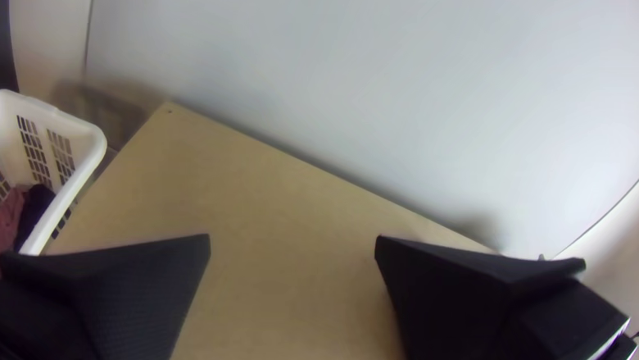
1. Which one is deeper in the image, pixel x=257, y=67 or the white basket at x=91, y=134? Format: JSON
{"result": "pixel x=257, y=67"}
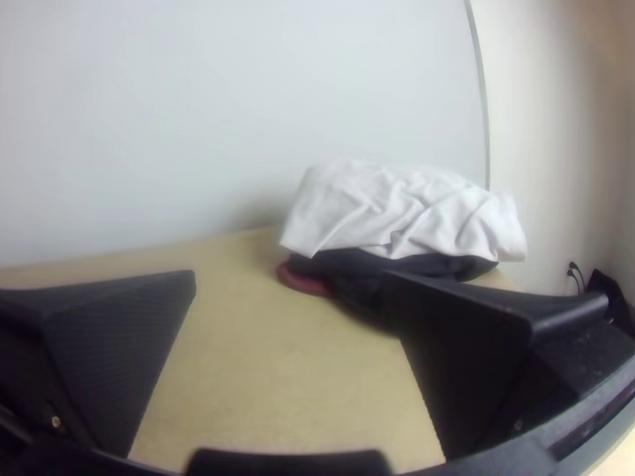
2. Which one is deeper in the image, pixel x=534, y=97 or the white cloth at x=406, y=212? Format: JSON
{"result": "pixel x=534, y=97"}
